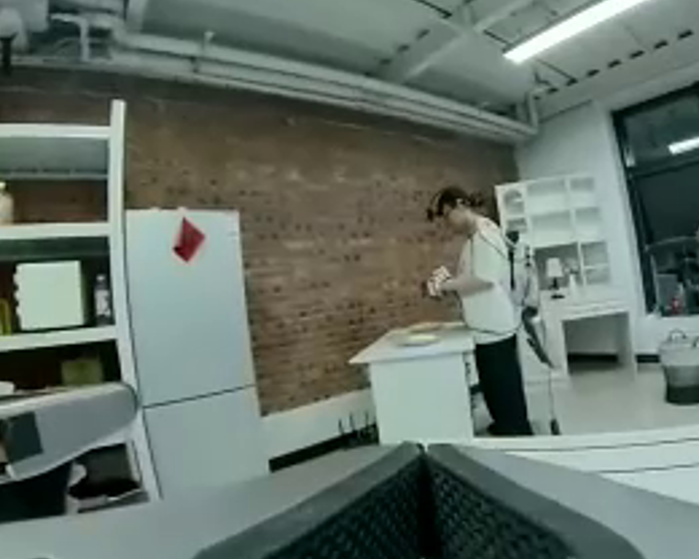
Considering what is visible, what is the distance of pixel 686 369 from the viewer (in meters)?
1.978

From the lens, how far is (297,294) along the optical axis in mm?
2692

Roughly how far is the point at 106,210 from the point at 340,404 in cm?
185.2

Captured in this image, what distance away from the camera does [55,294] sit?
152.7cm

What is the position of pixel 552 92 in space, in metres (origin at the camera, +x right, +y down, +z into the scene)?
(1.997, -1.889, 3.477)

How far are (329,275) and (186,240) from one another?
1184 millimetres

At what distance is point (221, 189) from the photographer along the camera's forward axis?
248.4 cm

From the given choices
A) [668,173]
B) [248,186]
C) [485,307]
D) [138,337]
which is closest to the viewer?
[138,337]

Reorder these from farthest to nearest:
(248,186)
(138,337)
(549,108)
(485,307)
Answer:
(549,108), (248,186), (485,307), (138,337)

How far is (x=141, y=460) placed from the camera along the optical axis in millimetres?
1548

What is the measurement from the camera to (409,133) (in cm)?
329.1

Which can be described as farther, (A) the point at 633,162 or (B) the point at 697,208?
(A) the point at 633,162

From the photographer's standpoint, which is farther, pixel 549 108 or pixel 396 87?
pixel 549 108

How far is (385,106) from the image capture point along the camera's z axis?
2913 mm

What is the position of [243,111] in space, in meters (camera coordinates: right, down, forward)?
(-0.730, -1.095, 2.577)

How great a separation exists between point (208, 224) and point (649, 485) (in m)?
1.850

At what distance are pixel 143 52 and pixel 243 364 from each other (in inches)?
69.15

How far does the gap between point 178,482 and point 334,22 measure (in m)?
2.759

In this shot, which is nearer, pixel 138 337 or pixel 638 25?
pixel 138 337

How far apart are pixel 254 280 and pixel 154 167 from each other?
0.895 m

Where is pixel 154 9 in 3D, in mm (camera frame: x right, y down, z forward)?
(-1247, -1588, 2117)

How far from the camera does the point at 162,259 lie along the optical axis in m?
1.746

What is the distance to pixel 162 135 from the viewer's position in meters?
2.314
